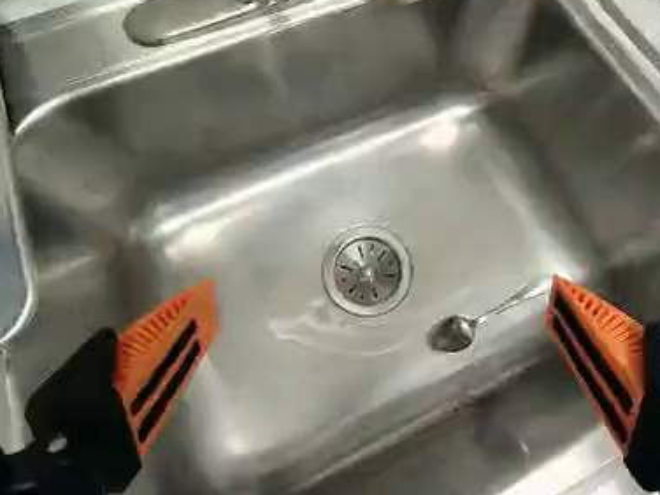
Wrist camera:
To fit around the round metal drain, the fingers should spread 10.3 cm.
